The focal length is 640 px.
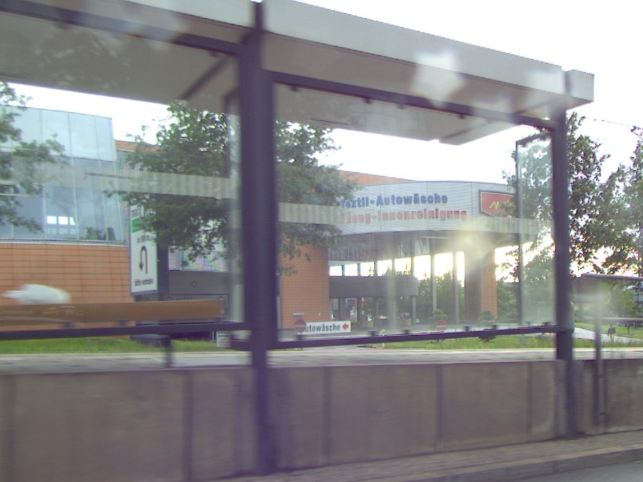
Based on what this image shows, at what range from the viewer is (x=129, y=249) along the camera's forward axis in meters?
33.9

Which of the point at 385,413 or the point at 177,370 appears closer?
the point at 177,370

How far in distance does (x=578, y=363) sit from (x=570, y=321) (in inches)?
18.9

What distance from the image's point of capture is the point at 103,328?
4520 millimetres

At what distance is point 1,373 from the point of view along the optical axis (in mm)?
4182

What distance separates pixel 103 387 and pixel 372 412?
227 centimetres

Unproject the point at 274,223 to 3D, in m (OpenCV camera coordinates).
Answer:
(-0.37, -0.13, 5.18)

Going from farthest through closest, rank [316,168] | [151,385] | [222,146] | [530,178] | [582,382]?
[530,178]
[316,168]
[582,382]
[222,146]
[151,385]

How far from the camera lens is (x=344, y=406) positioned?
17.6 ft

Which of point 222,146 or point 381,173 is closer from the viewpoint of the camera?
point 222,146

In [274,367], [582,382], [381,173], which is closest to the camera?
[274,367]

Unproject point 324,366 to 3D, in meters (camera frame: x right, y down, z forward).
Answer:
(0.03, 1.01, 5.32)

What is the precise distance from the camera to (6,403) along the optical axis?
418 cm

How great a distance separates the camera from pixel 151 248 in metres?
31.3

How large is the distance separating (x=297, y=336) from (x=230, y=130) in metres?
1.66

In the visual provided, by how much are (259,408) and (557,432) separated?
3.51 m

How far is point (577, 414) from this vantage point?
6759 millimetres

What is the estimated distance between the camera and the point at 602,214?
35901 mm

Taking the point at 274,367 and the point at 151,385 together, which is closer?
the point at 151,385

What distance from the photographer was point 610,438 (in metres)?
6.58

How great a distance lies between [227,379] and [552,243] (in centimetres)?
383

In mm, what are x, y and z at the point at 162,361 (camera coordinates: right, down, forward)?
(-1268, 928, 5106)

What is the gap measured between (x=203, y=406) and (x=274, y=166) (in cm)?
189
